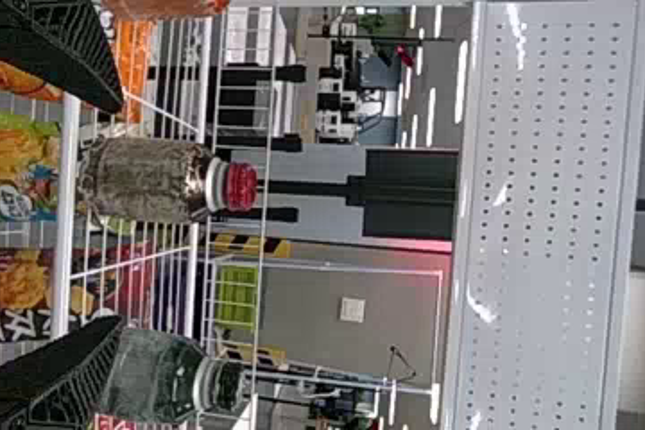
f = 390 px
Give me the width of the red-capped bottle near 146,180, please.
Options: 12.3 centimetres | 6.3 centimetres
6.3 centimetres
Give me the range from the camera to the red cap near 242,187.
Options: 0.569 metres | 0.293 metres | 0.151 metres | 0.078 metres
0.293 metres
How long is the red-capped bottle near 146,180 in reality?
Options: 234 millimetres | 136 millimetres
136 millimetres
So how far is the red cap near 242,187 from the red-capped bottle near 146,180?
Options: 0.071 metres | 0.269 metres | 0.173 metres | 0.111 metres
0.071 metres
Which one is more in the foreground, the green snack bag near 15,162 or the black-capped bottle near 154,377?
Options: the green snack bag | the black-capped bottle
the black-capped bottle
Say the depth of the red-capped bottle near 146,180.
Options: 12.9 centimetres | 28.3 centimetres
28.3 centimetres
